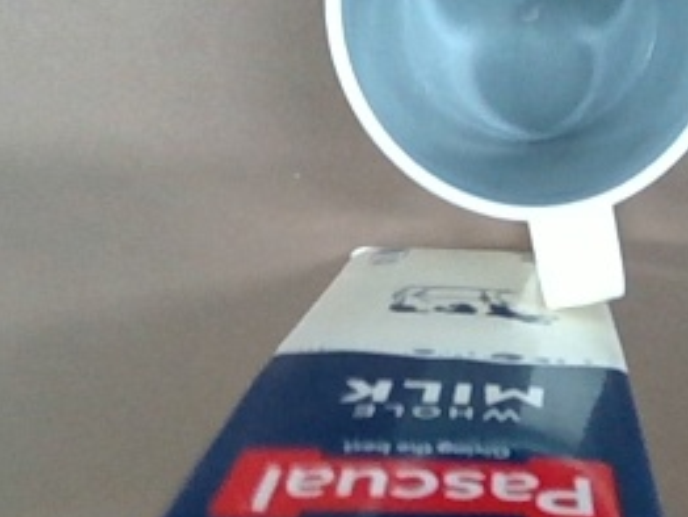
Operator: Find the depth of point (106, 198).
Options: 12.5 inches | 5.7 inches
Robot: 12.5 inches
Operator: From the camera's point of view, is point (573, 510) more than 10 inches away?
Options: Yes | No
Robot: No
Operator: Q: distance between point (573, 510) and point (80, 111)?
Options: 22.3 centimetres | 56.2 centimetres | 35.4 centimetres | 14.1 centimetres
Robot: 22.3 centimetres
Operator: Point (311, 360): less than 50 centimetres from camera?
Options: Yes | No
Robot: Yes
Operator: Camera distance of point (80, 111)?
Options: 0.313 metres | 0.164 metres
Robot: 0.313 metres
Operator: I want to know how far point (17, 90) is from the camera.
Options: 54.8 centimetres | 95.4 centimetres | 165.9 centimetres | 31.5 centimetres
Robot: 31.5 centimetres
